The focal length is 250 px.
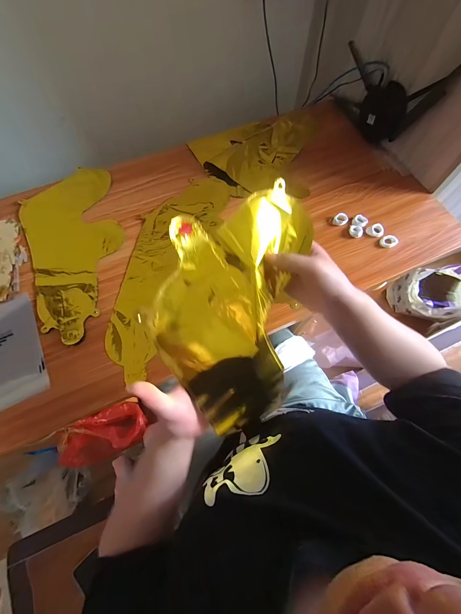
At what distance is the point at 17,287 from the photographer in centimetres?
49.2

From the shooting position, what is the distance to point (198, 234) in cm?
28.2

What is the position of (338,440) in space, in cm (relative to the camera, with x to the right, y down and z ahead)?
(12.1, 14.9, 27.6)

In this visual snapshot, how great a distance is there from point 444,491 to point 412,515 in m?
0.037

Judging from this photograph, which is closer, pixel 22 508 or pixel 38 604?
pixel 38 604

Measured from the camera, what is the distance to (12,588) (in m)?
0.557

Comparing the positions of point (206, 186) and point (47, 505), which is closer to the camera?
point (206, 186)

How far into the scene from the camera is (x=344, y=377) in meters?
0.736

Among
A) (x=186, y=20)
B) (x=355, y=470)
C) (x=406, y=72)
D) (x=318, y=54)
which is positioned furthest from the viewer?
(x=318, y=54)

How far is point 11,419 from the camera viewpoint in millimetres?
371

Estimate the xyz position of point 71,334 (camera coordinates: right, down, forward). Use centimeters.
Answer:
(-29.1, 5.1, 45.2)

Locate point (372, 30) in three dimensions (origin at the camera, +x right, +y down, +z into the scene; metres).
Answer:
(0.317, -0.617, 0.551)

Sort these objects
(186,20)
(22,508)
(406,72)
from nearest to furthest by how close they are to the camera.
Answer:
(406,72)
(186,20)
(22,508)

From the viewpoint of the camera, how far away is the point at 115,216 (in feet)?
1.829

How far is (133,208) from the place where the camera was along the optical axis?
568 millimetres

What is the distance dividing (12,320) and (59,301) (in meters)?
0.088

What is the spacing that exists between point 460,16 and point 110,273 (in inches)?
30.56

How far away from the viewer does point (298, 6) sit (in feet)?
2.250

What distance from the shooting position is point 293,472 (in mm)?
271

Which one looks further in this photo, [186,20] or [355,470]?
[186,20]

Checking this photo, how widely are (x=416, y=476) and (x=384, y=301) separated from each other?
1.284m

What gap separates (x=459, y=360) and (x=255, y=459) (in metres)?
0.787

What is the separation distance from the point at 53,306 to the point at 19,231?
21.3 cm
